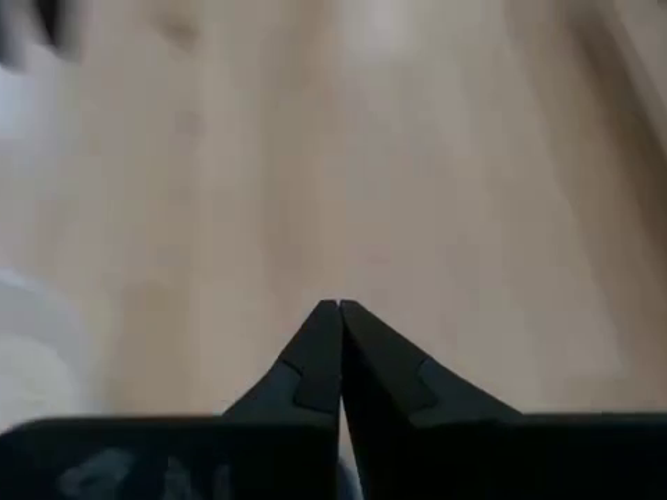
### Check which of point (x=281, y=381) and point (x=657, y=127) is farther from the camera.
Out of point (x=281, y=381) and point (x=657, y=127), the one further from the camera is point (x=657, y=127).

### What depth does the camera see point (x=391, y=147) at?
Point (x=391, y=147) has a depth from the camera of 0.303 meters.

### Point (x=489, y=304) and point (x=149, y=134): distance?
The straight-line distance between point (x=489, y=304) and point (x=149, y=134) is 0.253 meters.

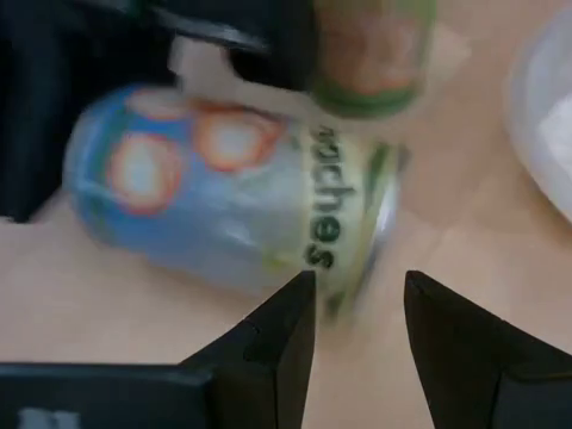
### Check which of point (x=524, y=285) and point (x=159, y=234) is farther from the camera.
Out of point (x=524, y=285) and point (x=159, y=234), the one further from the camera is point (x=524, y=285).

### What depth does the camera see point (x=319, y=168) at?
Point (x=319, y=168) has a depth from the camera of 0.114 meters.

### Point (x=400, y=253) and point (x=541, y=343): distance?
The straight-line distance between point (x=400, y=253) and point (x=541, y=343) is 0.105 meters.

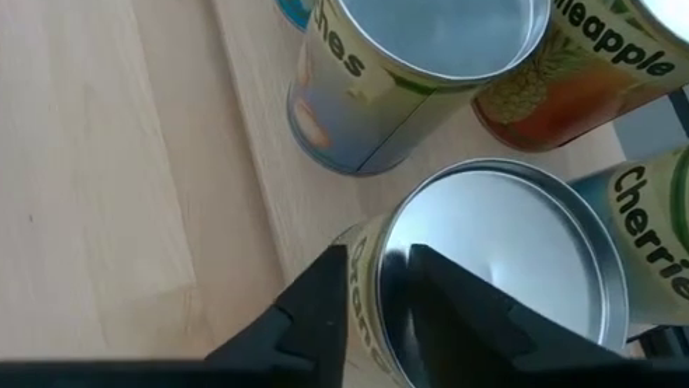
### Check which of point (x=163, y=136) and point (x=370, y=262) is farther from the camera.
Out of point (x=163, y=136) and point (x=370, y=262), the one further from the camera is point (x=163, y=136).

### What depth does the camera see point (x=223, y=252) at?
Point (x=223, y=252) has a depth from the camera of 0.233 meters.

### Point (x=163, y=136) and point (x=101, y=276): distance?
The straight-line distance between point (x=163, y=136) and point (x=101, y=276) is 0.077 meters.

